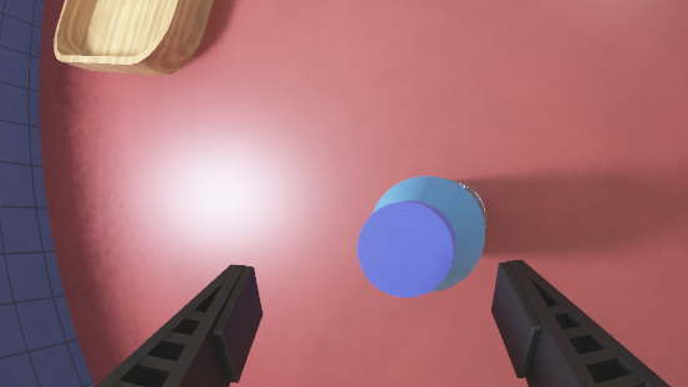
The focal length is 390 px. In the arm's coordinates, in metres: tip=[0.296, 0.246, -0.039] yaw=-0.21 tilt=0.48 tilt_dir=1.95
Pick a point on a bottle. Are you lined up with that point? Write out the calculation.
Bottle: at (422, 238)
Spot straight below the gripper: (400, 272)
Error right in the picture ≈ 0.007 m
Error up in the picture ≈ 0.011 m
Picture right, in the arm's axes = (cos(yaw), sin(yaw)) = (cos(-0.21), sin(-0.21)) = (0.978, -0.208)
Picture up, in the arm's axes = (-sin(yaw), cos(yaw)) = (0.208, 0.978)
Move = error right · picture right + error up · picture up = 0.007 · (0.978, -0.208) + 0.011 · (0.208, 0.978) = (0.009, 0.009) m
New position = tip + move = (0.296, 0.246) + (0.009, 0.009) = (0.305, 0.255) m
Length of the move = √(0.009² + 0.009²) = 0.013 m
Lined up (within 0.02 m)? 0.013 < 0.02, so yes
